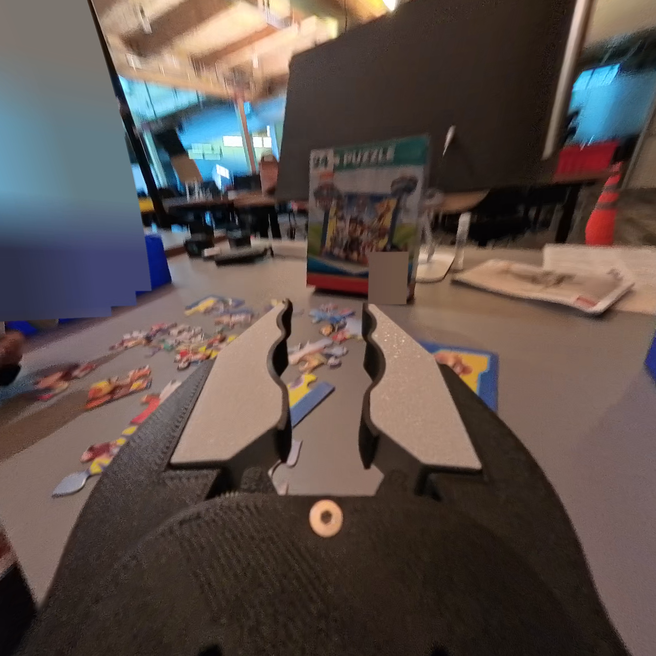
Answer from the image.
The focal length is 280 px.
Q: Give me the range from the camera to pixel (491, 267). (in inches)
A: 19.4 in
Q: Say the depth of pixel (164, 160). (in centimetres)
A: 445.0 cm
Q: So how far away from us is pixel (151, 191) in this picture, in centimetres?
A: 152.0 cm
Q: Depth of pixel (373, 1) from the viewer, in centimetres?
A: 357.7 cm
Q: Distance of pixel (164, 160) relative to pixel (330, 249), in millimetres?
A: 5449 mm
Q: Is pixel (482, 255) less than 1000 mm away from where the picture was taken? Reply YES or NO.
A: YES
